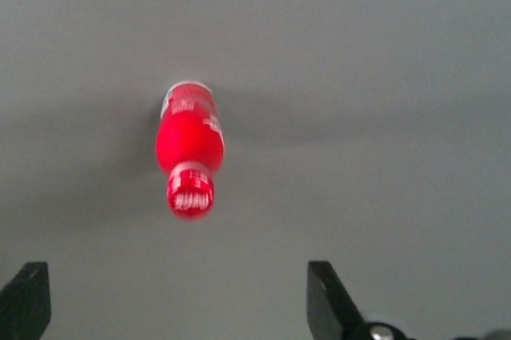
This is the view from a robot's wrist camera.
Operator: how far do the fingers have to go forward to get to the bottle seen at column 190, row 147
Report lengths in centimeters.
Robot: 13.5
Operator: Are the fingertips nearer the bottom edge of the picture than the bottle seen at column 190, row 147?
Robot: yes
